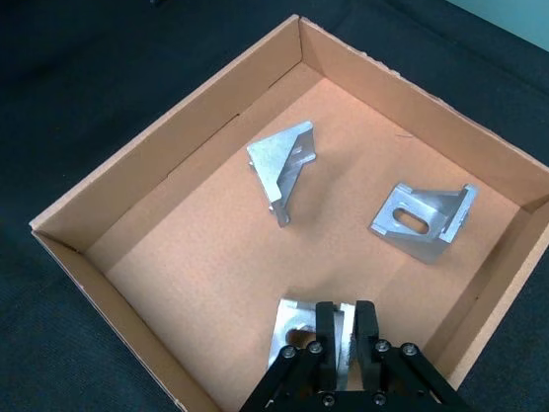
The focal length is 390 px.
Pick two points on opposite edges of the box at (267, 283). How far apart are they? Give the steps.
True size: about 20.4 cm
Opposite edges: (155, 379), (464, 118)
Size in pixels = sqrt((464 - 155)^2 + (379 - 118)^2) = 404 px
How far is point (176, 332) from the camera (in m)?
0.205
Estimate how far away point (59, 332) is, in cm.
20.5
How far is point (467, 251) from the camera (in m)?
0.224
